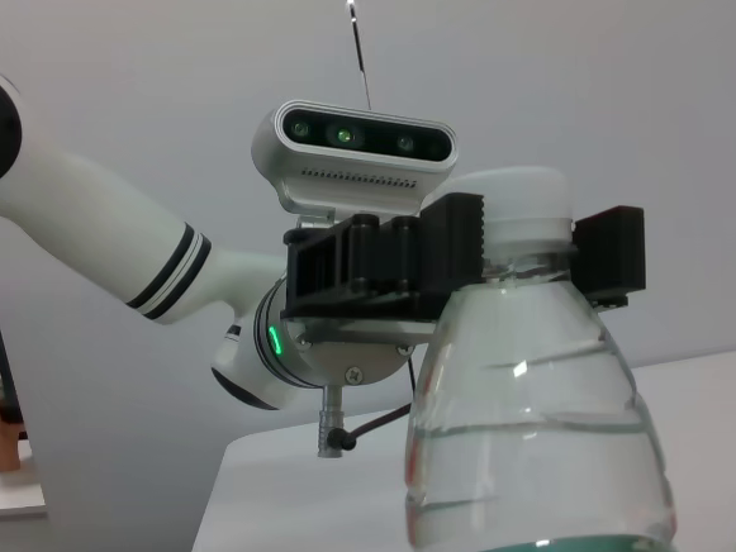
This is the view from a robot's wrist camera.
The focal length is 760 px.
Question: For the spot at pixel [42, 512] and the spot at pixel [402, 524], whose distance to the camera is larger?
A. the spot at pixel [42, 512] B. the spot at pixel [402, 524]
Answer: A. the spot at pixel [42, 512]

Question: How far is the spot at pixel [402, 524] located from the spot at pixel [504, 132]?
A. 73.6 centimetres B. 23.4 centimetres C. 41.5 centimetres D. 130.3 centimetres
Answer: C. 41.5 centimetres

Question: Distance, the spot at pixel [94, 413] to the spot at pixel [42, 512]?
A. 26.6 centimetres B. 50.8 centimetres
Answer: B. 50.8 centimetres

